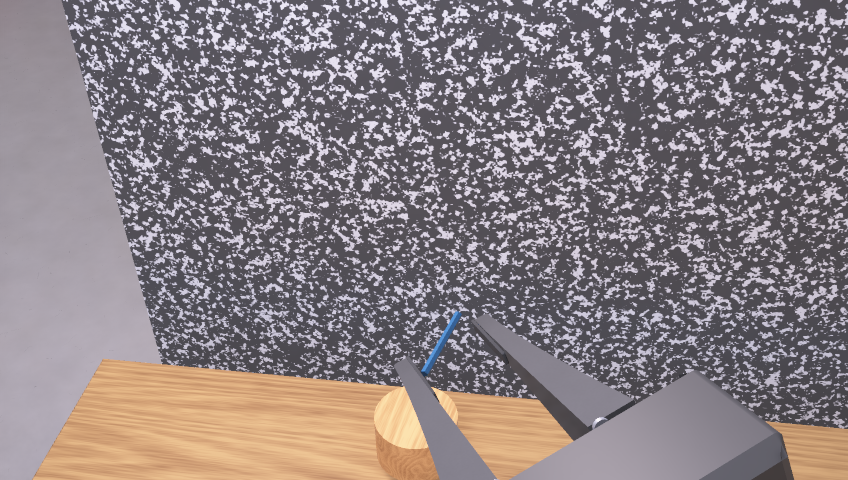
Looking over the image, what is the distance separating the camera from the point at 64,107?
2.261 metres

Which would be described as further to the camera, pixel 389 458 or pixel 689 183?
pixel 689 183

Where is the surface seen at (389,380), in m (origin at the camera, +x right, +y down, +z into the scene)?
(-0.030, 0.124, 0.810)

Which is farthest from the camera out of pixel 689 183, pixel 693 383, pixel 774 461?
pixel 689 183

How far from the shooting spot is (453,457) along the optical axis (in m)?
0.275

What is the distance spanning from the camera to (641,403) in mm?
249

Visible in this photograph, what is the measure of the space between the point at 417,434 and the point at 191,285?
279 millimetres

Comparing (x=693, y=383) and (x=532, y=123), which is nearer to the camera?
(x=693, y=383)

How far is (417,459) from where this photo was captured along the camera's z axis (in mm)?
588

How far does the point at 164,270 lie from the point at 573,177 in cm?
35.1

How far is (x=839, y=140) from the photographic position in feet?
1.985

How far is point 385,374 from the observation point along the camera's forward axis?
0.806 m

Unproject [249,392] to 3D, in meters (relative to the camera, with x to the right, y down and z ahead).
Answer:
(-0.127, 0.111, 0.670)

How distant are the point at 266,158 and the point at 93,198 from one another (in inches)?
54.89

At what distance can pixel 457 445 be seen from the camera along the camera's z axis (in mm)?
280

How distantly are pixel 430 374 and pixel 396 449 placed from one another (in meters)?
0.213

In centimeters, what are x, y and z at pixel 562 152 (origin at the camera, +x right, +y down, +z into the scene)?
(9.7, -6.1, 64.2)

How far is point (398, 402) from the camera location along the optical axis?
0.613m

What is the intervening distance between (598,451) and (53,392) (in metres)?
1.440

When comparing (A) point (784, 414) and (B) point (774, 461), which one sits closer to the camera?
(B) point (774, 461)

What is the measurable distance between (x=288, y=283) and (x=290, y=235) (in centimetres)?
5.1

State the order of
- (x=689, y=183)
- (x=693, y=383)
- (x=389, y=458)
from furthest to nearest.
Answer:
(x=689, y=183), (x=389, y=458), (x=693, y=383)

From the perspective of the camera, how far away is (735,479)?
21.9 cm
